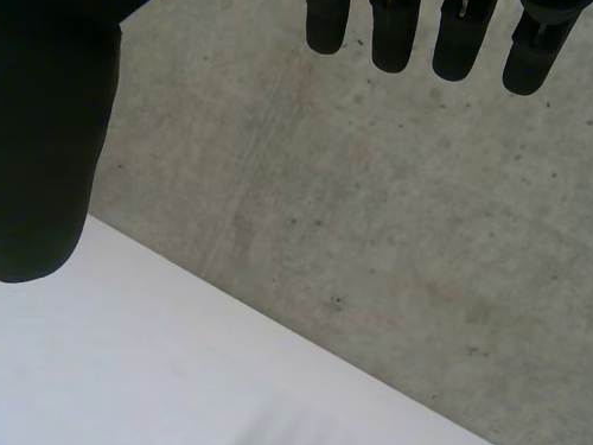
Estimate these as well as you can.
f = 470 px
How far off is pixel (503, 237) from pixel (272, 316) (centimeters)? 35.6 cm
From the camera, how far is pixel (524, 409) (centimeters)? 63.1 cm
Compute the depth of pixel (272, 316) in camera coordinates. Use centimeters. 72.7 cm
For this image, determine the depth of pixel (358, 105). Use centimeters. 66.8 cm
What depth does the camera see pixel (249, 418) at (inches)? 18.0 in
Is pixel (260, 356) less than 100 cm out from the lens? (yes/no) Yes
